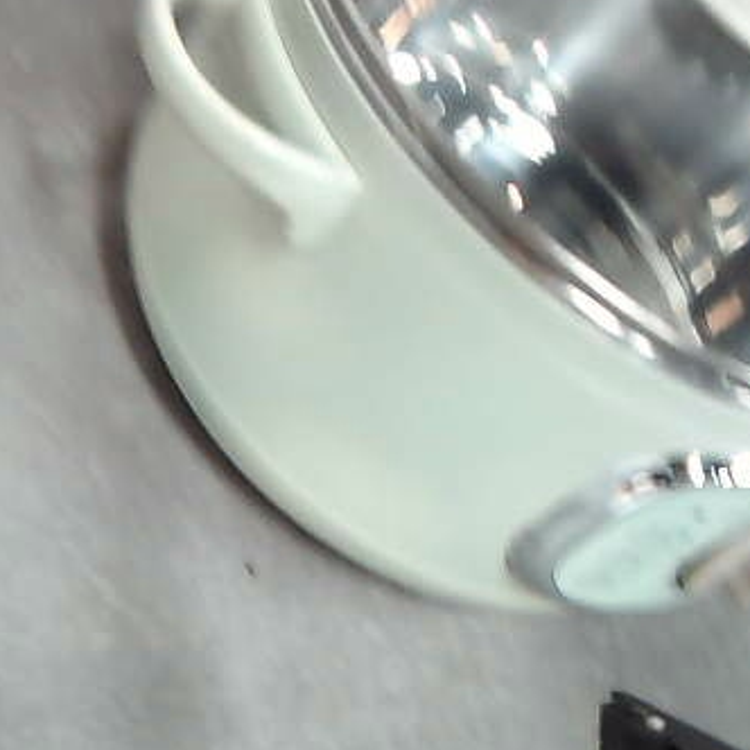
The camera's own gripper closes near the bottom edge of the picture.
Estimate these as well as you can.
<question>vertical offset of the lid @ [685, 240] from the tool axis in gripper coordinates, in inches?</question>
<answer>1.4 inches up</answer>
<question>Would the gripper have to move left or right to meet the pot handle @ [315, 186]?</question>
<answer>right</answer>
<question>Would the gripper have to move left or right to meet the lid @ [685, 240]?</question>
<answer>right</answer>
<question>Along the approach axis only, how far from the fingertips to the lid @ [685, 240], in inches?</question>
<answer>around 11.8 inches</answer>
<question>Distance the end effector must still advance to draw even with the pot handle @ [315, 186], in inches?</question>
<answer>around 5.1 inches</answer>
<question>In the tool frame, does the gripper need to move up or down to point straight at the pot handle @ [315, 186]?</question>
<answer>up</answer>
